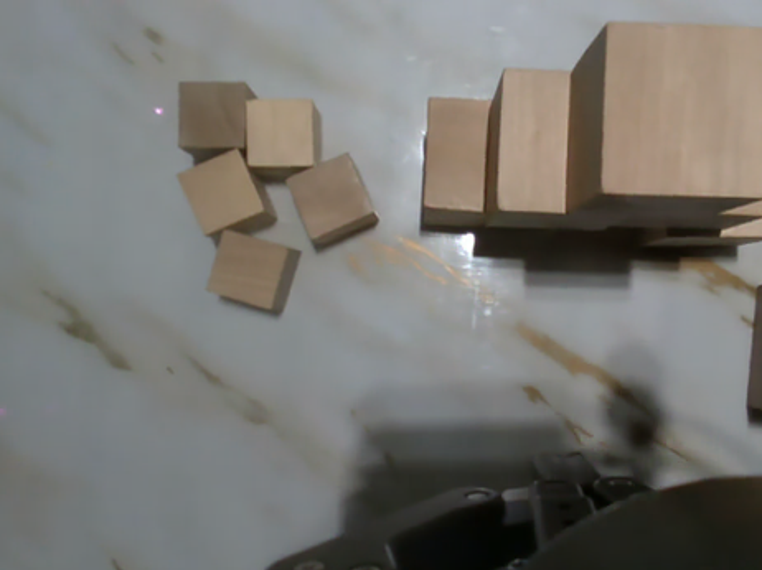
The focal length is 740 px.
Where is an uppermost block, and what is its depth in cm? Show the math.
Position in the image: (211, 99)
Opposite edges: (216, 83), (216, 154)
Size in pixels = 154 − 83 = 71 px
Physical size ≈ 3.1 cm
Depth = focal length × physical size ÷ size in pixels = 740 × 3.1 ÷ 71 = 32.3 cm
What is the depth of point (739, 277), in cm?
36.0
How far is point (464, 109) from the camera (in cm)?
30.9
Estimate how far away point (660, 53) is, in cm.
21.5
